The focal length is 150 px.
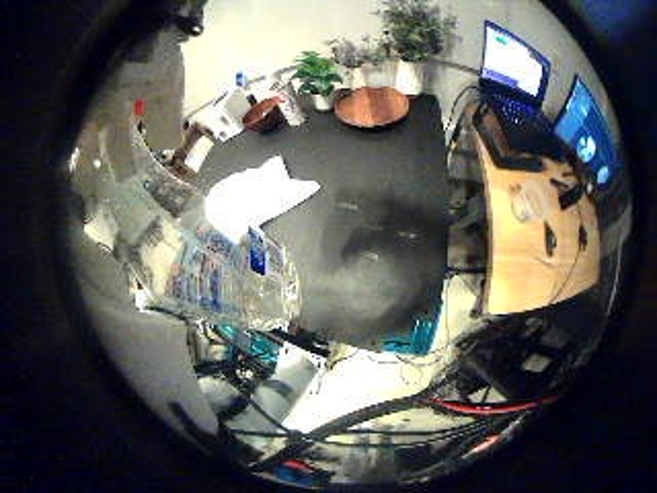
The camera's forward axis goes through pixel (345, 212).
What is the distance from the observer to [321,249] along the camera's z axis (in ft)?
1.166

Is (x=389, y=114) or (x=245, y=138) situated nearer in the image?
(x=389, y=114)

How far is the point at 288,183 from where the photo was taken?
391 millimetres

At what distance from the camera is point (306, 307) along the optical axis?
1.020 ft

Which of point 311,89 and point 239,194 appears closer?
point 239,194

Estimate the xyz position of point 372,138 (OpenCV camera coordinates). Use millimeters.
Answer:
(71, -218, 453)

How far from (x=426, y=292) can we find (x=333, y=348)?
93.4 cm

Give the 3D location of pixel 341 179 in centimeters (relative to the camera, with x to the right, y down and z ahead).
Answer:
(-2.2, -7.8, 41.5)

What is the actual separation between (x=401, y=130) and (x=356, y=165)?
0.199m

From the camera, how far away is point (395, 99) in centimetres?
46.8

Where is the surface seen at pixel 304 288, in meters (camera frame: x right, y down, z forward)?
(-0.106, 0.188, 0.327)

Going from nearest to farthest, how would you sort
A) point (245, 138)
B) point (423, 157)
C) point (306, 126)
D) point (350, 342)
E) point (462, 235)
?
point (350, 342) → point (423, 157) → point (306, 126) → point (245, 138) → point (462, 235)

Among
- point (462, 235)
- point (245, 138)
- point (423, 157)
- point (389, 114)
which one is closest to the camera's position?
point (423, 157)

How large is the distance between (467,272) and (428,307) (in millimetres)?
841

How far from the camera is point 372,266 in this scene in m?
0.325

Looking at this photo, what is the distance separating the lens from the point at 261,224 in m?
0.407

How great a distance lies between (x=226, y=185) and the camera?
407 mm

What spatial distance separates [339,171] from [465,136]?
2.413 ft

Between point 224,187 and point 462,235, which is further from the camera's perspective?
point 462,235

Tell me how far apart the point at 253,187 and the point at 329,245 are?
11.06 inches

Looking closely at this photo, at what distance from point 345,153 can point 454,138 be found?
0.373m

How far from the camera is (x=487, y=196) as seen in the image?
1.144 ft

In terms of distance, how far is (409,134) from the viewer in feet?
1.439
